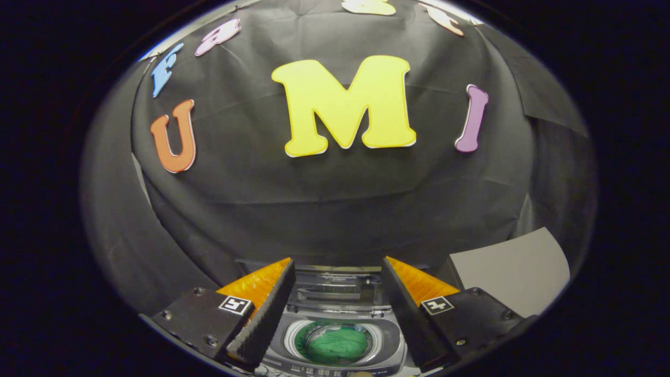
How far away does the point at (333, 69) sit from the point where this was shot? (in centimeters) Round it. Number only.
35

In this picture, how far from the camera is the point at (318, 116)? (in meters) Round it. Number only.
0.41

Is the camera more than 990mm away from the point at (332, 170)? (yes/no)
No

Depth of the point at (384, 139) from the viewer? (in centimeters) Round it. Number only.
43

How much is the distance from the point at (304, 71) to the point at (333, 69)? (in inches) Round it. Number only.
3

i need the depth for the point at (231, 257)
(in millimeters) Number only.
708

